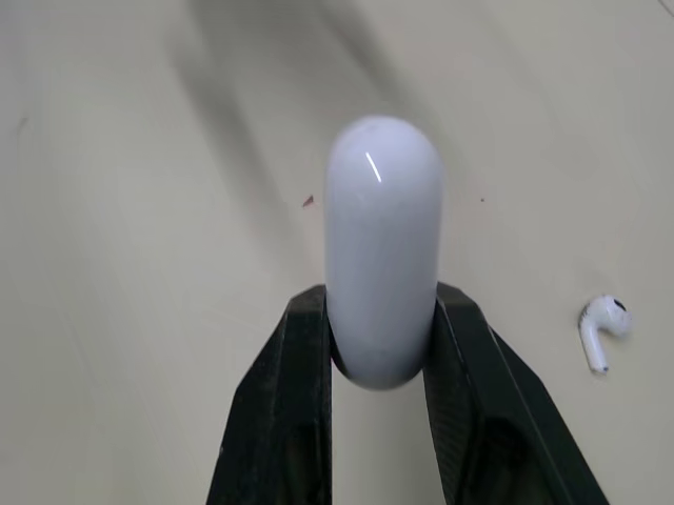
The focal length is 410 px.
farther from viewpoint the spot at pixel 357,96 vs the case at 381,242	The spot at pixel 357,96.
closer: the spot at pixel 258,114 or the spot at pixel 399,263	The spot at pixel 399,263.
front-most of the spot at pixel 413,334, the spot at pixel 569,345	The spot at pixel 413,334.
